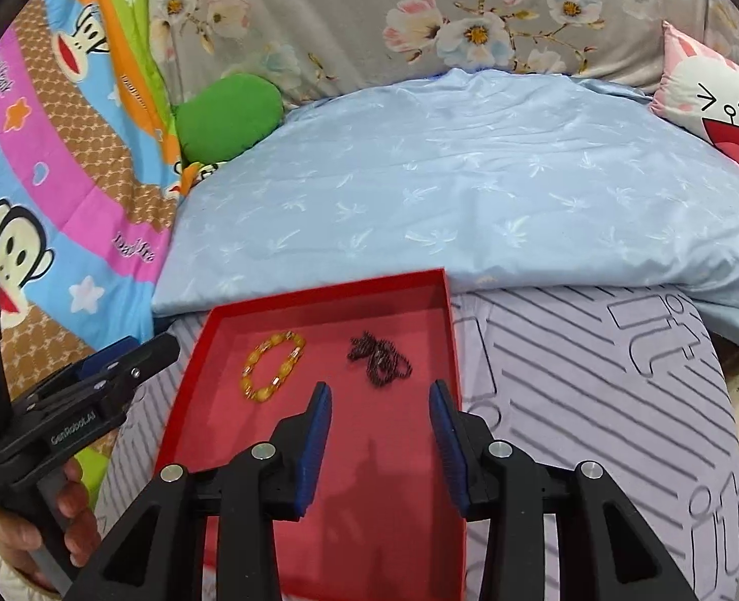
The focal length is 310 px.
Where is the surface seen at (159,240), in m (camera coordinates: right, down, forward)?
(-0.395, -0.117, 0.488)

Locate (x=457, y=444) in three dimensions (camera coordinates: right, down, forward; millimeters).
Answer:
(25, 41, 81)

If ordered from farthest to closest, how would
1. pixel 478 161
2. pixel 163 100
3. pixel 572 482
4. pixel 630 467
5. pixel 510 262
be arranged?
1. pixel 163 100
2. pixel 478 161
3. pixel 510 262
4. pixel 630 467
5. pixel 572 482

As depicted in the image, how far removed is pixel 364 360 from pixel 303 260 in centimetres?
13.1

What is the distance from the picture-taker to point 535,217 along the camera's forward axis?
280 mm

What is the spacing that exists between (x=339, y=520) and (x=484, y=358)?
165mm

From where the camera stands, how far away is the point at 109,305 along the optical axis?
0.374m

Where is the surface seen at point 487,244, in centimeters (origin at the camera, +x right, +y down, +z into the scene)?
(10.7, -5.2, 27.0)

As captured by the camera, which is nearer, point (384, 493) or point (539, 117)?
point (384, 493)

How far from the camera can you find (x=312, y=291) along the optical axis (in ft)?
0.903

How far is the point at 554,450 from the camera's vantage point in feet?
0.554

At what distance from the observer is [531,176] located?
13.08 inches

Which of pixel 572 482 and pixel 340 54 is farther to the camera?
pixel 340 54

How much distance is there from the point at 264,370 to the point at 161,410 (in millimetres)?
153

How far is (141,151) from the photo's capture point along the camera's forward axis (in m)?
0.522

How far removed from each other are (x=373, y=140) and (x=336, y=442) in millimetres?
499

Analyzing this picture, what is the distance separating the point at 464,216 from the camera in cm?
30.8

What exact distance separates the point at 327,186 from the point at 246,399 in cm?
31.0

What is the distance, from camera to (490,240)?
27.3 centimetres

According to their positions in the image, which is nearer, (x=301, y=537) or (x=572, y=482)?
(x=572, y=482)

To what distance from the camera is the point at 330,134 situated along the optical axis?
0.623 metres

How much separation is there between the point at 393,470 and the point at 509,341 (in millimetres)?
135

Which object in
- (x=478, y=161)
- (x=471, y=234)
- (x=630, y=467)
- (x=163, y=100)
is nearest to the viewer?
(x=630, y=467)
